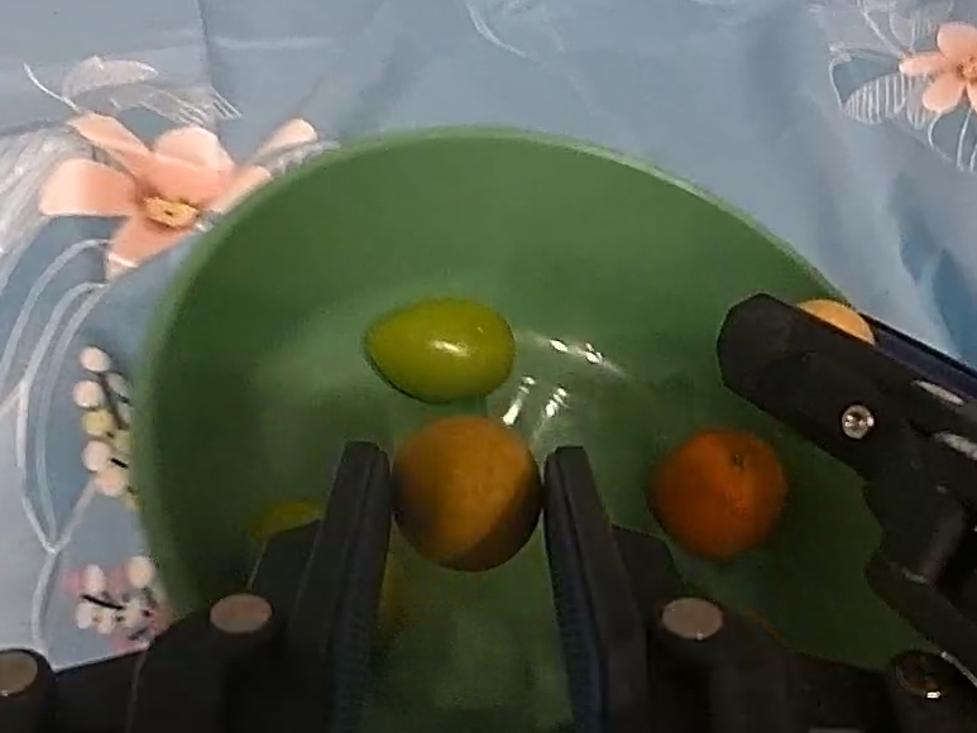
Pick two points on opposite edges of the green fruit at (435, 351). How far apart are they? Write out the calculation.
Real size ≈ 4.6 cm
Opposite edges: (371, 360), (514, 341)
Apparent size = √((514 - 371)² + (360 - 341)²) = 144 px
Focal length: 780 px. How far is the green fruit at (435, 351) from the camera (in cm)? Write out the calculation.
Depth = focal length × real size / apparent size = 780 × 4.6 / 144 = 24.9 cm
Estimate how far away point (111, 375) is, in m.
0.194
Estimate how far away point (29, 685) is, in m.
0.061
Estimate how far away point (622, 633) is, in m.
0.075
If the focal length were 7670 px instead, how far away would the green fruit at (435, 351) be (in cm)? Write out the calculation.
Depth = focal length × real size / apparent size = 7670 × 4.6 / 144 = 245.0 cm
